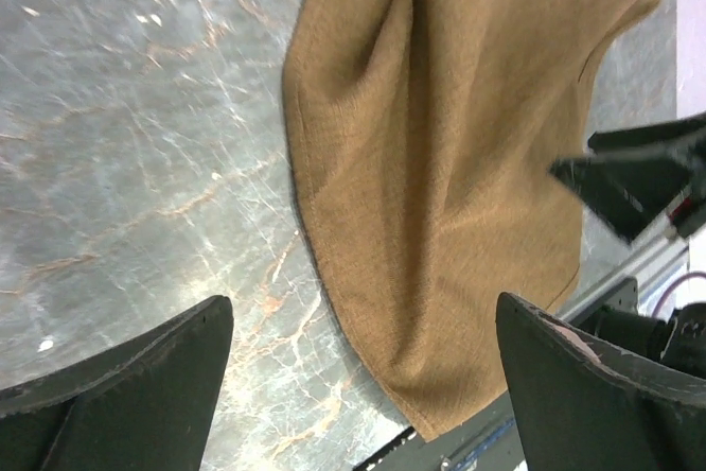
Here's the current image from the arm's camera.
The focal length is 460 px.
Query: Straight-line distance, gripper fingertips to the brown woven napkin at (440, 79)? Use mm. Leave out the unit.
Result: 203
